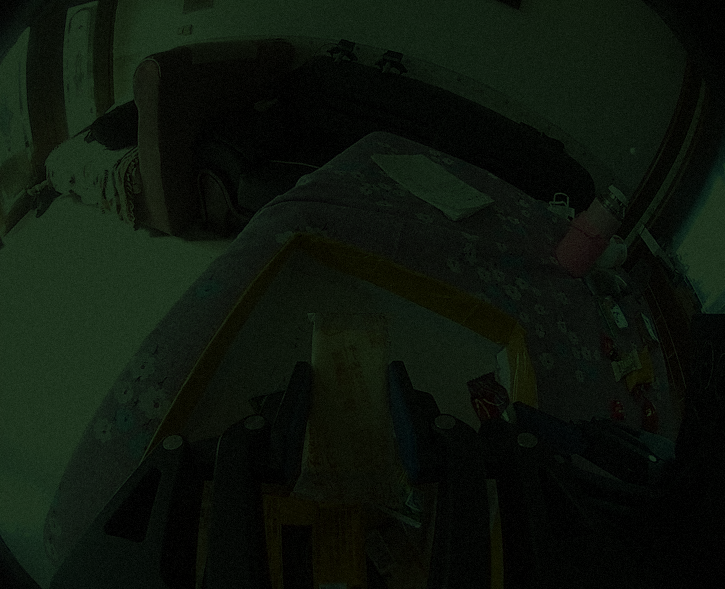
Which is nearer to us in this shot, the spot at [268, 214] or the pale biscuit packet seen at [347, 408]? the pale biscuit packet seen at [347, 408]
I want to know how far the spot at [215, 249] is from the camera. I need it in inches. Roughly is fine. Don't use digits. forty-nine inches
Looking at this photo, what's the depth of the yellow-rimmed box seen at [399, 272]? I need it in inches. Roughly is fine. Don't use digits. nine inches
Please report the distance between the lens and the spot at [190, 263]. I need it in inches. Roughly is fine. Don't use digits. forty-six inches
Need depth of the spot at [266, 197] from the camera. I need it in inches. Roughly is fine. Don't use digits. forty-one inches
